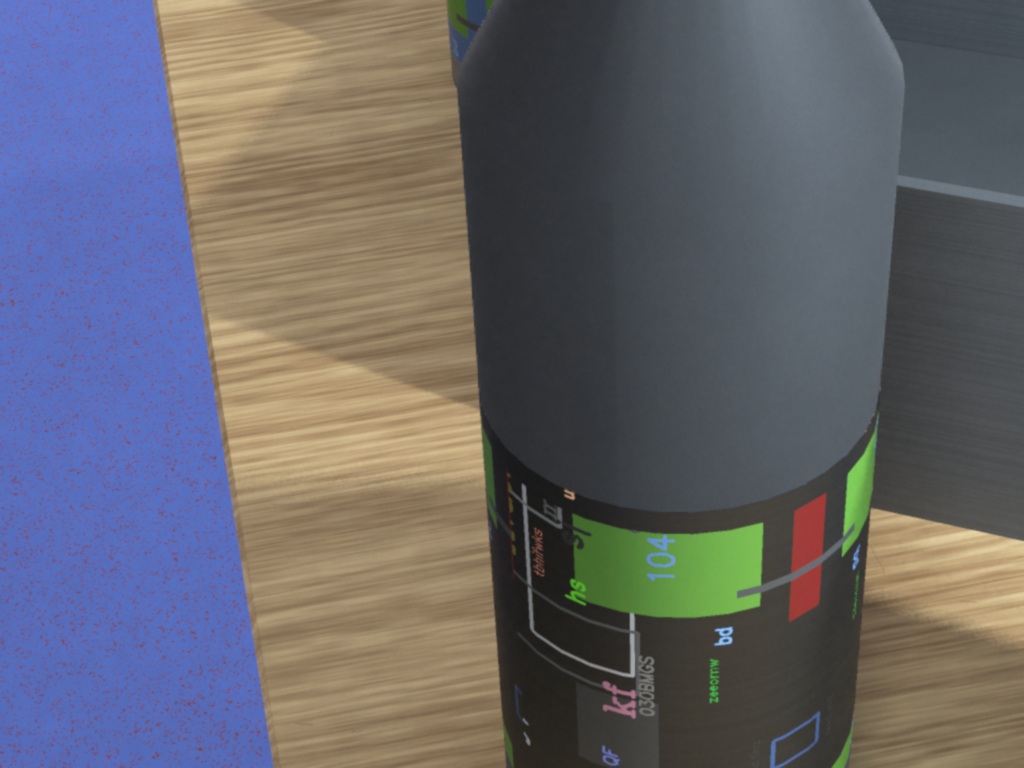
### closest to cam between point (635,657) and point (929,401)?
point (635,657)

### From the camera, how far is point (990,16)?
~85.1 cm

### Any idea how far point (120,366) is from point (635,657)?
~145.5 cm

